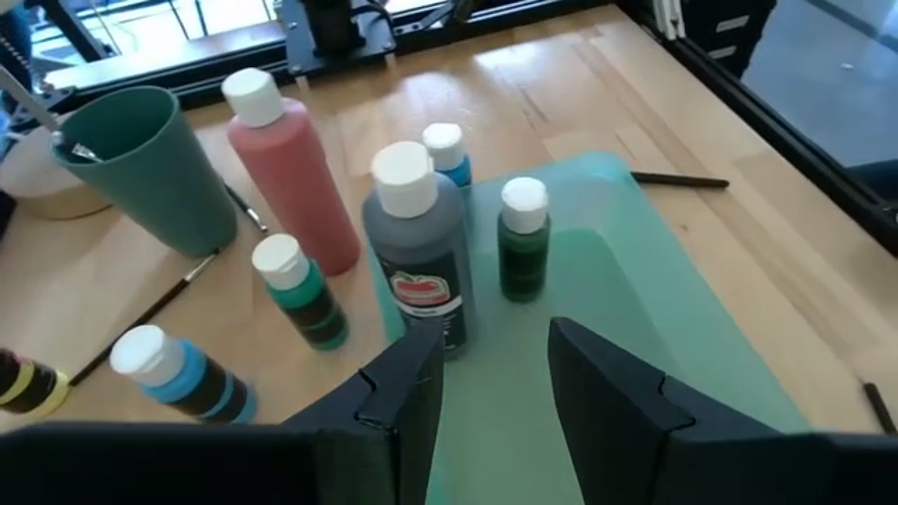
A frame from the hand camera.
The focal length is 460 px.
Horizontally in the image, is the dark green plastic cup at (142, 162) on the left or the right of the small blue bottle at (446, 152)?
Left
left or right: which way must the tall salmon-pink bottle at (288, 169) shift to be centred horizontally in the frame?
Right
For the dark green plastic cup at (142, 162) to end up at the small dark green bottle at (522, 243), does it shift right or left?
Right
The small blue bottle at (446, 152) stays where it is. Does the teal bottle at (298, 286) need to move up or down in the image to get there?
Up
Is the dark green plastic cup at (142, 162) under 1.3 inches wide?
No
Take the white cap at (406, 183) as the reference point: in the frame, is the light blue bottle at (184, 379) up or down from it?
Down
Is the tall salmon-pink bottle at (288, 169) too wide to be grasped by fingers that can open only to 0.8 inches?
Yes
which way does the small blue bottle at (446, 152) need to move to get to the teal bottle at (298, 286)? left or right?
Left
